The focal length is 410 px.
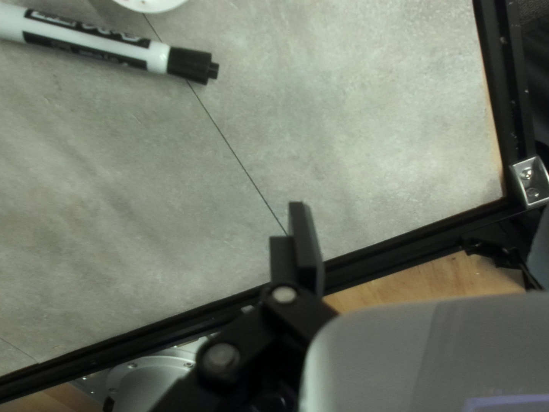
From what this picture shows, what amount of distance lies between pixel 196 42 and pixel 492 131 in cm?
19.6

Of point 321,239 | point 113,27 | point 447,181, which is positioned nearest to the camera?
point 113,27

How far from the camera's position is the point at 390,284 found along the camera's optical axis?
0.361 meters

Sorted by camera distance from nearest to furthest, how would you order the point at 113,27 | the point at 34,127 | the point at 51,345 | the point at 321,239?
1. the point at 113,27
2. the point at 34,127
3. the point at 321,239
4. the point at 51,345

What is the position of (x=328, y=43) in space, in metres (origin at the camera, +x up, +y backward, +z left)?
(0.092, -0.235, -0.031)

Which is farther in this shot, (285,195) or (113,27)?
(285,195)

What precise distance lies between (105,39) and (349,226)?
0.204 meters

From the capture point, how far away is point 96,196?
11.67 inches

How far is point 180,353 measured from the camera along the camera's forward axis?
0.420 metres

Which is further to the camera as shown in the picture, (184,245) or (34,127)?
(184,245)

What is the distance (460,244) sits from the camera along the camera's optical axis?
0.304m

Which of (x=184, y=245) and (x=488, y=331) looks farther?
(x=184, y=245)

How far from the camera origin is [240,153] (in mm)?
276

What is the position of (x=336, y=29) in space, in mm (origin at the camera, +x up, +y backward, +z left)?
(99, -230, -35)

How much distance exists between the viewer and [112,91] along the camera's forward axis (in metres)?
0.250

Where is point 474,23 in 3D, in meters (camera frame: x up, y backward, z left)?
(0.102, -0.229, -0.112)

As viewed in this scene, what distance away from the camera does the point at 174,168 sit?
0.283m

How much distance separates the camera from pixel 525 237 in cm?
27.7

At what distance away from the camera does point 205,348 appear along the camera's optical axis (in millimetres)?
96

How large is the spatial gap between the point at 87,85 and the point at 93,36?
4.0 centimetres

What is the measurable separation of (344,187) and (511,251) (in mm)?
121

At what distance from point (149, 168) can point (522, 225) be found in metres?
0.261

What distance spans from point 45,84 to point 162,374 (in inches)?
11.44
